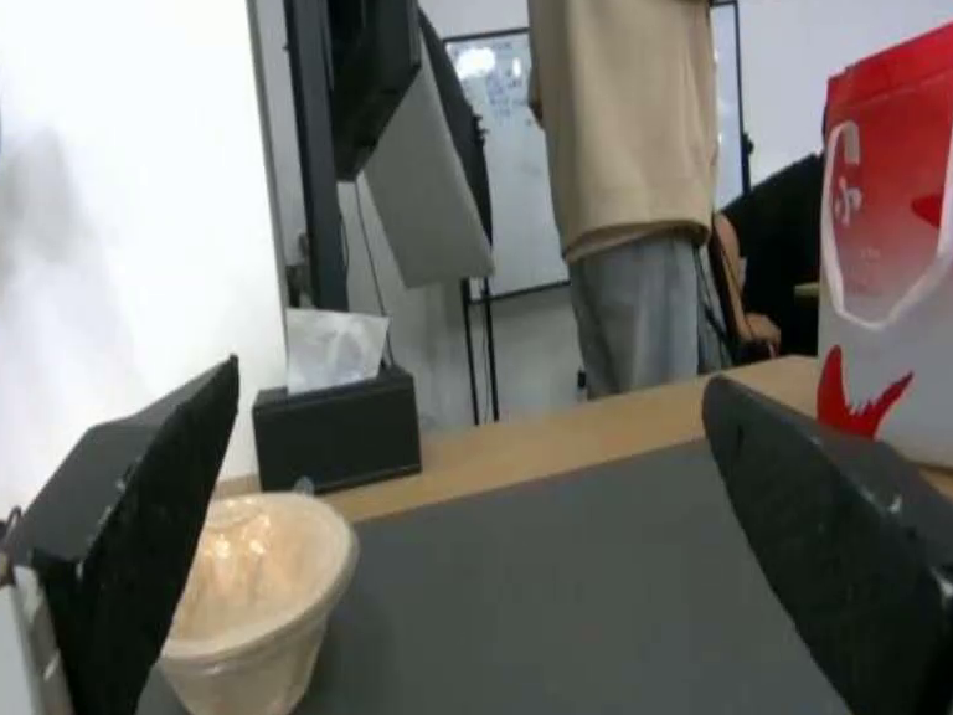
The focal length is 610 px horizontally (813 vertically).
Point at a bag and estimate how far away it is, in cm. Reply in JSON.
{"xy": [921, 132], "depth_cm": 45.1}
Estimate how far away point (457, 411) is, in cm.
322.7
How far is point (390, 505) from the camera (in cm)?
67.8
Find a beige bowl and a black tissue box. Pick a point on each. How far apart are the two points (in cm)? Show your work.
Beige bowl: pixel (276, 557), depth ~ 46.4 cm
Black tissue box: pixel (346, 436), depth ~ 73.8 cm
Offset in the image plane ~ 6.0 cm
Depth offset = 73.8 - 46.4 = 27.4 cm
Straight-line distance = sqrt(offset in the image plane**2 + depth offset**2) = sqrt(6.0**2 + 27.4**2) = 28.0 cm
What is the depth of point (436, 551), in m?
0.552
